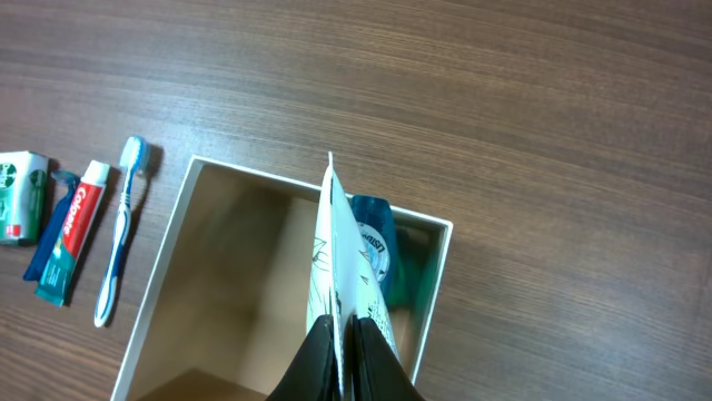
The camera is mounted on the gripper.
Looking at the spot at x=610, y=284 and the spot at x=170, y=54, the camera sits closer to the spot at x=610, y=284.
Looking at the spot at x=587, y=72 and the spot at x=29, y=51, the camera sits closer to the spot at x=587, y=72.
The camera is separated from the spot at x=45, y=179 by 14.5 in.
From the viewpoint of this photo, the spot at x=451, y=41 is 14.0 in away.
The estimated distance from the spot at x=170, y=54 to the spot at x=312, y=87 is 6.3 in.
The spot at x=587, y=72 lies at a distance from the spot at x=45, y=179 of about 21.6 in.
